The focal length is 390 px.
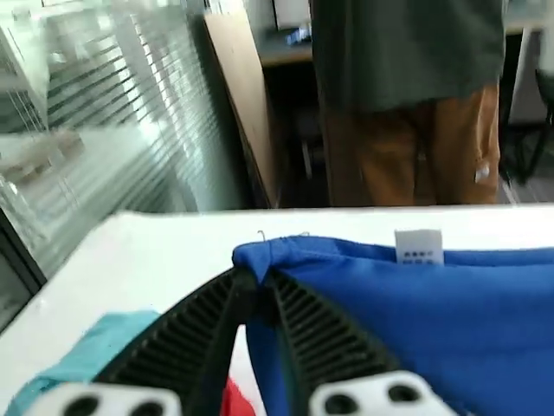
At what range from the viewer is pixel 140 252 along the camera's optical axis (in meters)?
0.641

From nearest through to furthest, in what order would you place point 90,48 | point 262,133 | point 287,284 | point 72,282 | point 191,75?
point 287,284 < point 72,282 < point 90,48 < point 191,75 < point 262,133

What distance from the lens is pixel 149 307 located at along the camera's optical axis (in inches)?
21.23

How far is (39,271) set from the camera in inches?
27.10

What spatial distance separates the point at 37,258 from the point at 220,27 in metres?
1.163

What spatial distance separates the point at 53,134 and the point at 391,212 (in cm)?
66.3

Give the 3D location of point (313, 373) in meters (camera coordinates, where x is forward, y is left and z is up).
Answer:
(0.082, -0.008, -0.034)

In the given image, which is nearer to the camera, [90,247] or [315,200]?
[90,247]

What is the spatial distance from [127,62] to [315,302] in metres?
1.070

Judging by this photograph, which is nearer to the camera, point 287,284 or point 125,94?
point 287,284

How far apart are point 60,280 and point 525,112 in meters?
2.217

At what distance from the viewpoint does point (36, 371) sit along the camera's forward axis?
1.584ft

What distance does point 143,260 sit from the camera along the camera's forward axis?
624 millimetres

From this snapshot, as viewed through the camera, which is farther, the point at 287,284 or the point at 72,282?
the point at 72,282

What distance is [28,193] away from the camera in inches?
28.18

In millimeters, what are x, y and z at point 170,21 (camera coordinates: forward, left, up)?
(1226, 331, 584)

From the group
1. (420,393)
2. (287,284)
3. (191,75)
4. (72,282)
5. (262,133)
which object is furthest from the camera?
(262,133)

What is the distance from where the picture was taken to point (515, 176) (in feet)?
6.716

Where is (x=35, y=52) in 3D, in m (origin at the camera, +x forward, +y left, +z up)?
(0.748, 0.461, 0.298)

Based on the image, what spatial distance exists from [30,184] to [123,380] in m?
0.772

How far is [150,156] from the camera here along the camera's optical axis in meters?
1.086

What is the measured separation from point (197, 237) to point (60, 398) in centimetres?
58.8

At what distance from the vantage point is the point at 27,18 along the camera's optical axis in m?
0.730
